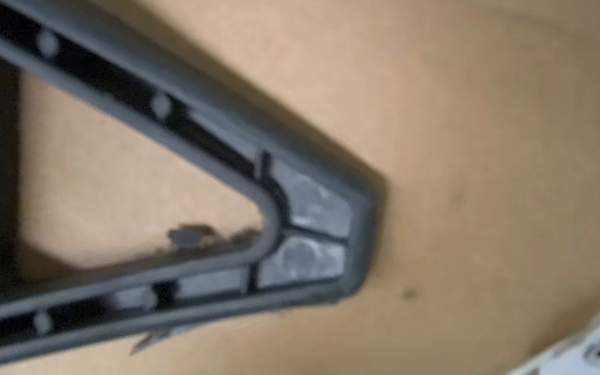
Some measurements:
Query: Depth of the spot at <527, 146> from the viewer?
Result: roughly 0.064 metres
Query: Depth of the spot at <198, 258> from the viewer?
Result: roughly 0.061 metres
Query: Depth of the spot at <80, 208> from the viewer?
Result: roughly 0.071 metres
